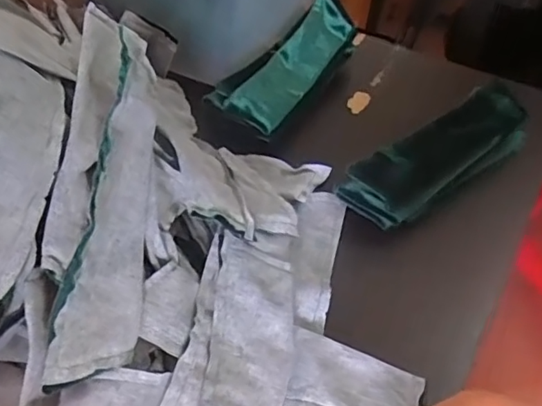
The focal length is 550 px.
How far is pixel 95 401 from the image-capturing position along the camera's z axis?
27.9 cm

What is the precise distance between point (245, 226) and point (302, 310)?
0.215 feet

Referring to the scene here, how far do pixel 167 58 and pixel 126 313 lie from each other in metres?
0.251

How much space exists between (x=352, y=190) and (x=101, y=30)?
20.2 cm

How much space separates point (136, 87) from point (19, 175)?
0.093 meters

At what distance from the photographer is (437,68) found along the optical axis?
58.6 cm

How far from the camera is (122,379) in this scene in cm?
28.7

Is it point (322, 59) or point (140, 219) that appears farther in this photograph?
point (322, 59)

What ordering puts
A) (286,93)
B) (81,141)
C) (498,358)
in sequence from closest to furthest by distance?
(81,141) < (286,93) < (498,358)

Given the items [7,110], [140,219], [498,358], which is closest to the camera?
[7,110]

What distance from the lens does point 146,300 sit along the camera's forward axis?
0.314 m

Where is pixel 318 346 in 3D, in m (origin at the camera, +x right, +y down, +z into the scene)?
(0.029, 0.088, 0.331)

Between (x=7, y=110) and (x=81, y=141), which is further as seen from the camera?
(x=81, y=141)

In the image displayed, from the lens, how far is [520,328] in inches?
49.75

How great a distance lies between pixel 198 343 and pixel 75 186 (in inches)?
4.48

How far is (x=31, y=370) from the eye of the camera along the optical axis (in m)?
0.263

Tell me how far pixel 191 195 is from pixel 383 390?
16.7 cm

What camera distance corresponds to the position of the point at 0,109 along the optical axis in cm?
26.0

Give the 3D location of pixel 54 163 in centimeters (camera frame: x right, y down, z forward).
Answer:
(-11.1, -2.0, 27.7)

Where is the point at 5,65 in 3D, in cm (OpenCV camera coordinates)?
(-13.1, -6.8, 26.9)

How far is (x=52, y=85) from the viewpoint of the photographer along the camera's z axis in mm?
298

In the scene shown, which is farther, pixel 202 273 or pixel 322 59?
pixel 322 59

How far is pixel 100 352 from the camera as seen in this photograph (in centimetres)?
28.4
